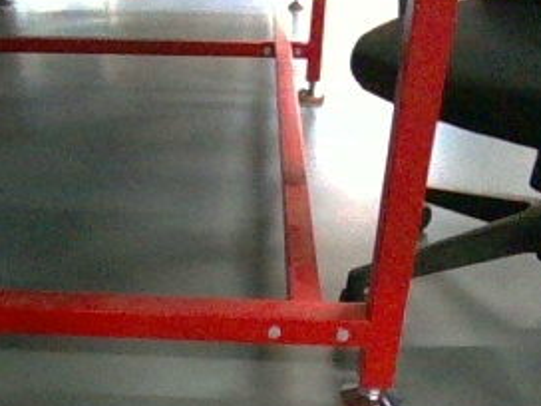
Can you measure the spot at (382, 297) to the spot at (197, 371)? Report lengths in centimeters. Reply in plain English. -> The 3D distance between the spot at (382, 297) and the spot at (197, 371) comes to 29.6 cm.
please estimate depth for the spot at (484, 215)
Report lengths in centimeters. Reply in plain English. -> The distance from the camera to the spot at (484, 215) is 135.3 cm.
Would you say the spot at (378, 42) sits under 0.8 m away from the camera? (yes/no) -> No
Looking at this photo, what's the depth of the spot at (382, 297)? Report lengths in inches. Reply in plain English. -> The distance from the camera to the spot at (382, 297) is 36.6 in.
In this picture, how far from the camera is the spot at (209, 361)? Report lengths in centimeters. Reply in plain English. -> Measured from the camera, the spot at (209, 361) is 109.6 cm away.
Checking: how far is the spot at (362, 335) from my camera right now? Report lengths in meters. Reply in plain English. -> The spot at (362, 335) lies at roughly 0.951 m from the camera.
